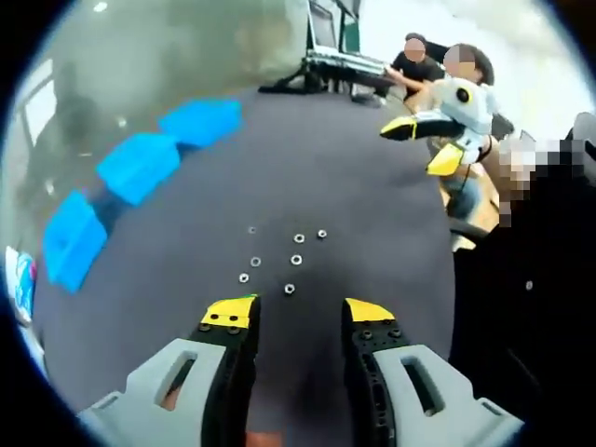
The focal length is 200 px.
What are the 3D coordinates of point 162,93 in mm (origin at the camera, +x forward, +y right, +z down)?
(377, -410, -359)

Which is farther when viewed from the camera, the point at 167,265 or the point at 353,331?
the point at 167,265

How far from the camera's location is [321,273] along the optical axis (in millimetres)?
169

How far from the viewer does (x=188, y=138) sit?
30.7 centimetres

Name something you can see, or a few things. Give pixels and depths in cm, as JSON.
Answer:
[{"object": "dark table", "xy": [372, 196], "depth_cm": 24.0}]

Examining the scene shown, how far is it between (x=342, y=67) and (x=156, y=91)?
597mm

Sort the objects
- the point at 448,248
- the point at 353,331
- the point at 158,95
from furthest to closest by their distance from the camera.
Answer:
the point at 158,95, the point at 448,248, the point at 353,331

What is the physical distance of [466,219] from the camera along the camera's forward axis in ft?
2.25

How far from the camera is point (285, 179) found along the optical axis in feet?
0.83

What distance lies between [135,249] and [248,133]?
0.28 meters

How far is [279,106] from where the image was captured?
1.542 ft

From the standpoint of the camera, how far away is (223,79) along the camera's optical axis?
0.57m

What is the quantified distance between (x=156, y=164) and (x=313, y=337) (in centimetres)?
30.0

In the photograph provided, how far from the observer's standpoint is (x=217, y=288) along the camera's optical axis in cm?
15.4

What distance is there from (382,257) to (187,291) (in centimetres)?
18.7

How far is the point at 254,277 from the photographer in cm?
16.4

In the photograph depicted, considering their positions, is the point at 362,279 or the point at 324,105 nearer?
the point at 362,279

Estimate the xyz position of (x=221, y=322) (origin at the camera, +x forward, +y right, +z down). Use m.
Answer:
(0.070, -0.035, 0.045)
